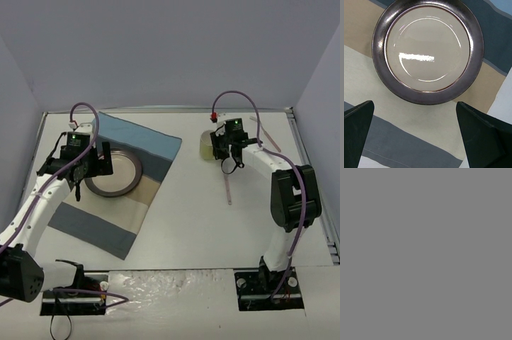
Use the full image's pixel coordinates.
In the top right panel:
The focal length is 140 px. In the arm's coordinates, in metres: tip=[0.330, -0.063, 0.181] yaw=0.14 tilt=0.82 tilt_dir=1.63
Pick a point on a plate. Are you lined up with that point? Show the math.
Plate: pixel (427, 50)
Where the gripper would land if it went straight down: (411, 92)
Error right in the image ≈ 0.033 m
Error up in the image ≈ 0.086 m
Image right, in the arm's axes = (cos(yaw), sin(yaw)) = (cos(0.14), sin(0.14)) = (0.990, 0.140)
Image up, in the arm's axes = (-sin(yaw), cos(yaw)) = (-0.140, 0.990)
Move = error right × image right + error up × image up = 0.033 × (0.990, 0.140) + 0.086 × (-0.140, 0.990) = (0.021, 0.090) m
New position = tip + move = (0.330, -0.063) + (0.021, 0.090) = (0.351, 0.027) m
Distance to move = √(0.021² + 0.090²) = 0.092 m
Lined up (within 0.02 m)? 0.092 ≥ 0.02, so no
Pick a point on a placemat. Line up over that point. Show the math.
Placemat: pixel (347, 71)
Where the gripper would land if it went straight down: (411, 92)
Error right in the image ≈ -0.136 m
Error up in the image ≈ 0.041 m
Image right, in the arm's axes = (cos(yaw), sin(yaw)) = (cos(0.14), sin(0.14)) = (0.990, 0.140)
Image up, in the arm's axes = (-sin(yaw), cos(yaw)) = (-0.140, 0.990)
Move = error right × image right + error up × image up = -0.136 × (0.990, 0.140) + 0.041 × (-0.140, 0.990) = (-0.140, 0.022) m
New position = tip + move = (0.330, -0.063) + (-0.140, 0.022) = (0.190, -0.041) m
Distance to move = √((-0.140)² + 0.022²) = 0.142 m
Lined up before the move (within 0.02 m)? 0.142 ≥ 0.02, so no
